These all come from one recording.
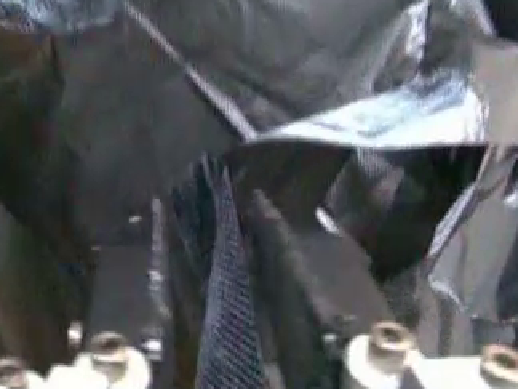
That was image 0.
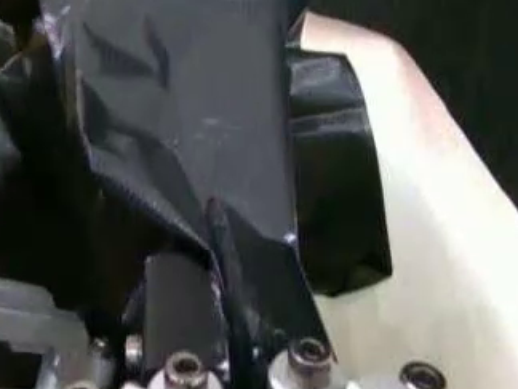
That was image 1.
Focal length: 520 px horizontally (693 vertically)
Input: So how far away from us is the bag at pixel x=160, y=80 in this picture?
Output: 0.13m
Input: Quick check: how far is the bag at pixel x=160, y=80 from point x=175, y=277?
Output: 0.04m
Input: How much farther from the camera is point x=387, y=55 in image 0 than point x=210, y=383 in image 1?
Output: 0.12m
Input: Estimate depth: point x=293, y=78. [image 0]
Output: 0.22m
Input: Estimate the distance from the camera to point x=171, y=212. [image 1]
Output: 0.12m
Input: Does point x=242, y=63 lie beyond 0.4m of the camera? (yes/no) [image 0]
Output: no
